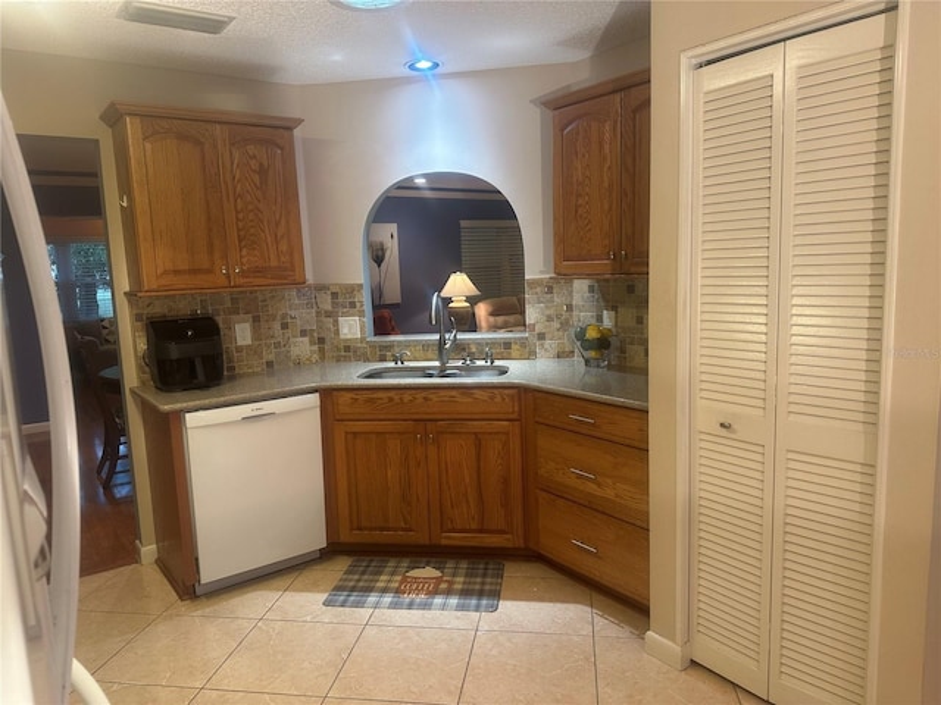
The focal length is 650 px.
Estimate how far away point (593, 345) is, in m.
3.112
